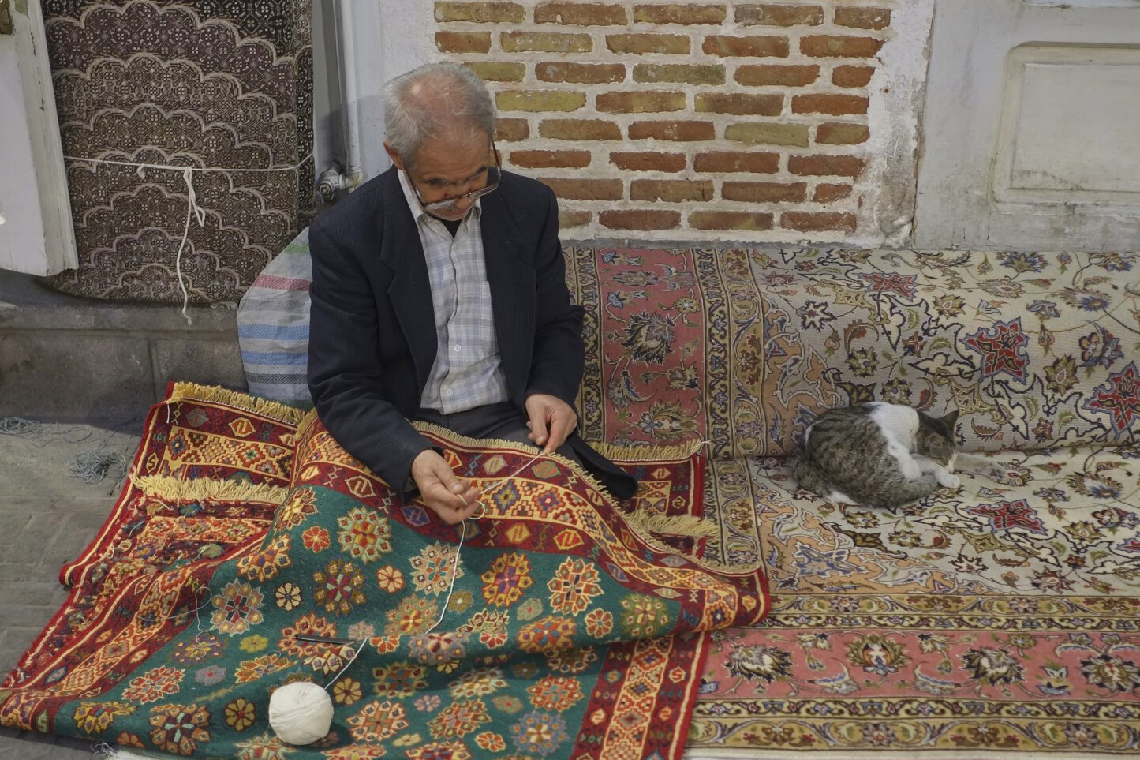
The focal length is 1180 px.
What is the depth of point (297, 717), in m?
2.79
